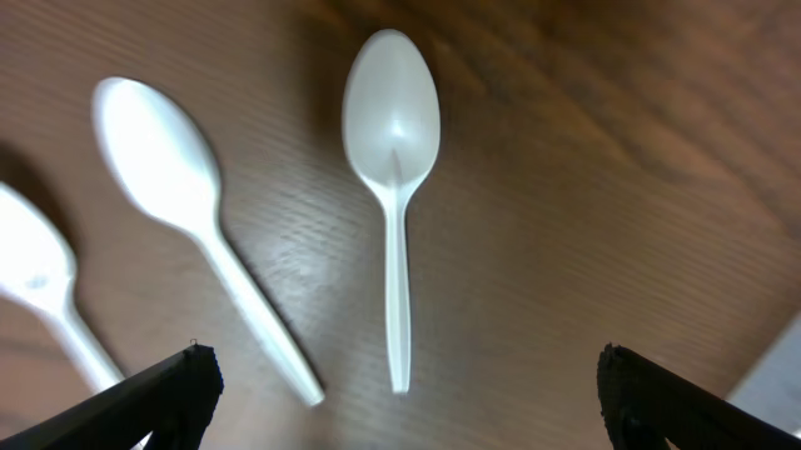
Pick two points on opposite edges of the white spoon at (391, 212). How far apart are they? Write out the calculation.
Real size ~ 16.1 cm
Endpoints: (391, 30), (391, 379)
Size in the image = 379 - 30 = 349 px
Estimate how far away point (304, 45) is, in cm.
15.8
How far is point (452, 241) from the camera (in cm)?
18.7
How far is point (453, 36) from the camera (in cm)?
16.0
